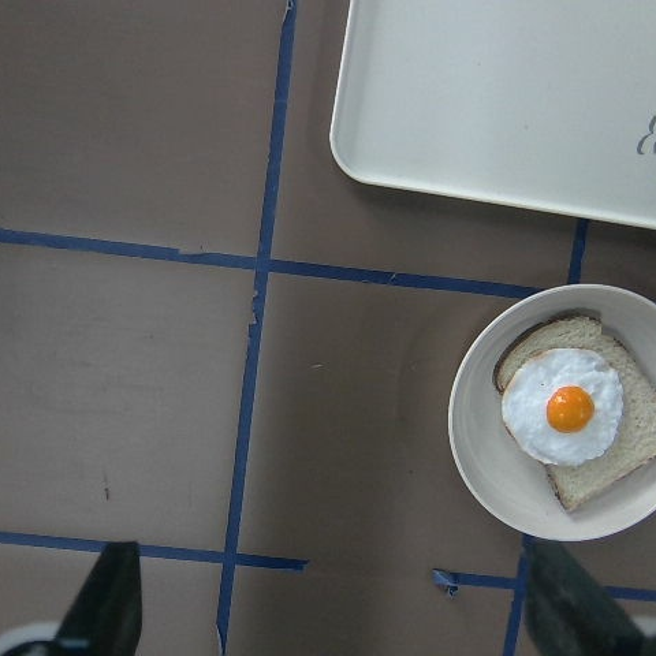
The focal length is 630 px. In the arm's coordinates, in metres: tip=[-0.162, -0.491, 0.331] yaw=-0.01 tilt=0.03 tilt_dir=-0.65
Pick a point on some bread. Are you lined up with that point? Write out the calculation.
Bread: at (649, 431)
Going straight down, the gripper lands at: (285, 351)
Error right in the image: about 0.280 m
Error up in the image: about -0.064 m
Image right, in the arm's axes = (cos(yaw), sin(yaw)) = (cos(-0.01), sin(-0.01)) = (1.000, -0.010)
Image up, in the arm's axes = (-sin(yaw), cos(yaw)) = (0.010, 1.000)
Move = error right * image right + error up * image up = 0.280 * (1.000, -0.010) + (-0.064) * (0.010, 1.000) = (0.279, -0.067) m
New position = tip + move = (-0.162, -0.491) + (0.279, -0.067) = (0.117, -0.558) m
Length of the move = sqrt(0.279^2 + (-0.067)^2) = 0.287 m
Lined up (within 0.02 m)? 0.287 >= 0.02, so no
